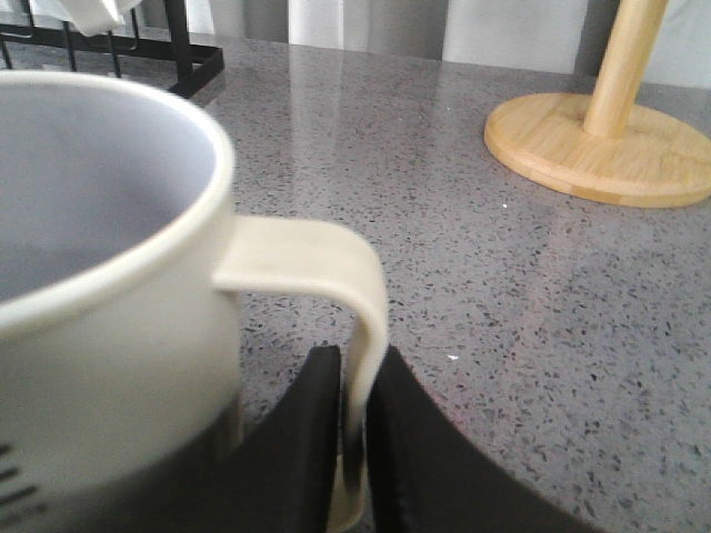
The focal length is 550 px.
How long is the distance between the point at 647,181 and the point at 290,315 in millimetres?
199

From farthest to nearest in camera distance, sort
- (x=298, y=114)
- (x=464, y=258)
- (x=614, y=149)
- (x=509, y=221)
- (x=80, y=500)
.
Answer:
(x=298, y=114) > (x=614, y=149) > (x=509, y=221) > (x=464, y=258) > (x=80, y=500)

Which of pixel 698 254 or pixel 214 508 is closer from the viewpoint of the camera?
pixel 214 508

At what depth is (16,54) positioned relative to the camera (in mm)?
394

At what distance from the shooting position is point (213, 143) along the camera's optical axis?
0.290 ft

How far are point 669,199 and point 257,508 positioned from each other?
282 millimetres

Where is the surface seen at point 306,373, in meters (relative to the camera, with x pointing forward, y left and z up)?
(0.098, 0.008, -0.021)

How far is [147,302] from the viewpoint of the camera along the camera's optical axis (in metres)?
0.07

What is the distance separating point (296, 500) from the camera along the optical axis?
0.06 metres

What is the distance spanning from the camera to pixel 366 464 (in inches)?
4.29

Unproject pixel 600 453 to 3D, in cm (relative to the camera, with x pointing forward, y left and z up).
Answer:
(16.0, -7.2, -5.8)

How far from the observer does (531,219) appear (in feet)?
0.86

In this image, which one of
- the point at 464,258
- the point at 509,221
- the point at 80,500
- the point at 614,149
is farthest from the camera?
the point at 614,149

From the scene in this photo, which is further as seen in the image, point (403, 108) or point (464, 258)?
point (403, 108)

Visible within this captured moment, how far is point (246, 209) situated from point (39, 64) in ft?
0.76

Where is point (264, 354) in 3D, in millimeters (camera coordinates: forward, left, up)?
(182, 29, -34)

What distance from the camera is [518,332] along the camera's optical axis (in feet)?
0.65

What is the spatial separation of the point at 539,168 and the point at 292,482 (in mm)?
259

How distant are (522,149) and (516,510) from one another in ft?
0.88

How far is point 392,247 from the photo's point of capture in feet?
0.78

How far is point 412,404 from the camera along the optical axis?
88 mm

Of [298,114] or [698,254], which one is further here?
[298,114]

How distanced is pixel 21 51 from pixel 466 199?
342 mm
